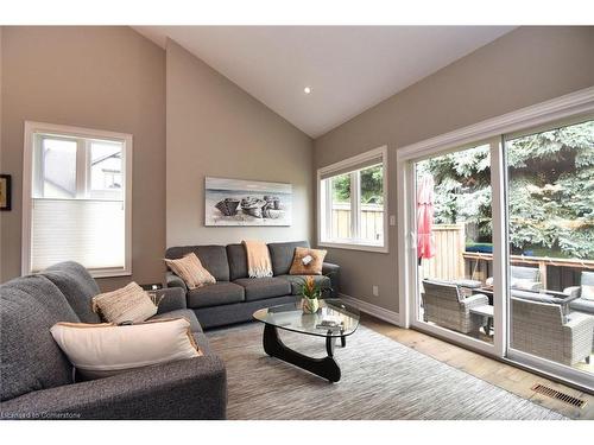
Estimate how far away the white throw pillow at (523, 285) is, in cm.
229.9
